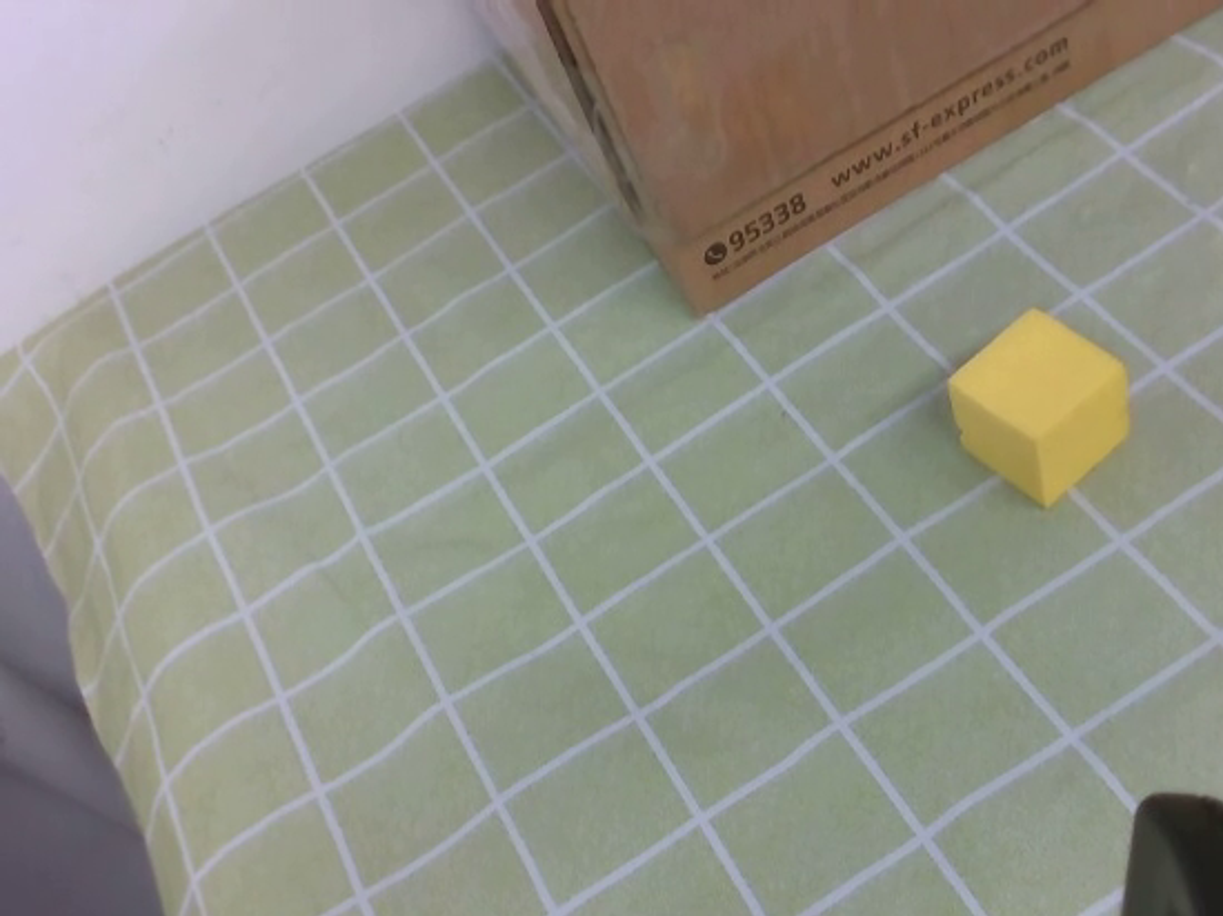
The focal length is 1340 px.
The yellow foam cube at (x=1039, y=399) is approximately 4.9 cm in width.
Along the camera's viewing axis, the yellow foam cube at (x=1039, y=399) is 38.2 cm out.
